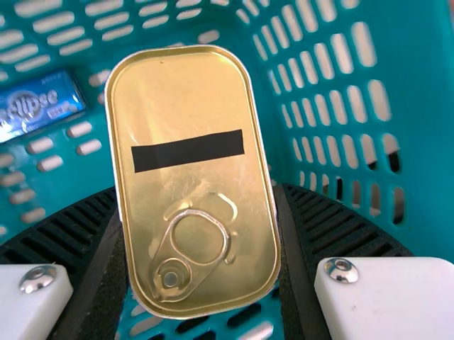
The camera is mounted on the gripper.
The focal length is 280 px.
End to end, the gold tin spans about 10.2 cm.
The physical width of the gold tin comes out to 5.8 cm.
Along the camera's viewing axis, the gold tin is 10.6 cm out.
